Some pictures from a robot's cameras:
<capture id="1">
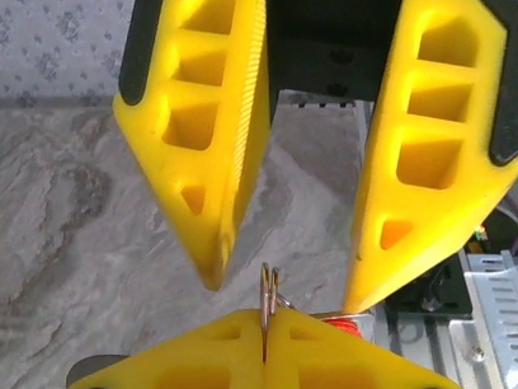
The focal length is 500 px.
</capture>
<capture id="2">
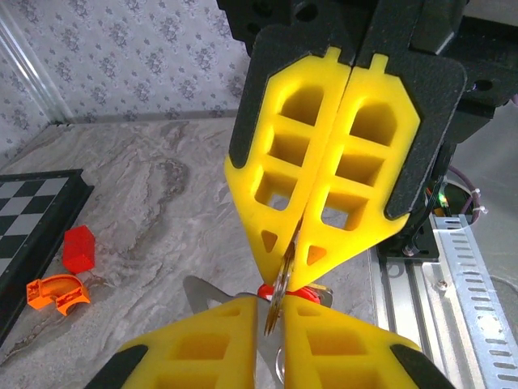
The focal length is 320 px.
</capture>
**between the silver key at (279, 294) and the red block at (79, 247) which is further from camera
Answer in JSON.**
{"answer": "red block"}

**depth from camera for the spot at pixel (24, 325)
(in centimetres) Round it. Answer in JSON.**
{"answer_cm": 39}

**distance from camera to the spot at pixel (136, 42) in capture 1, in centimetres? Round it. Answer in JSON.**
{"answer_cm": 10}

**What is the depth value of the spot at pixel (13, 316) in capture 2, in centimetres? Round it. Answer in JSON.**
{"answer_cm": 39}

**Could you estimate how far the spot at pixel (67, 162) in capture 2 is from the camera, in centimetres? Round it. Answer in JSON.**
{"answer_cm": 63}

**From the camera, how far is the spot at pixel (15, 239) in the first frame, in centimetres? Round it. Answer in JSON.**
{"answer_cm": 53}

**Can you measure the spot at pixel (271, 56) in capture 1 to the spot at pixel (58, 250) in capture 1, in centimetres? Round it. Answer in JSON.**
{"answer_cm": 43}

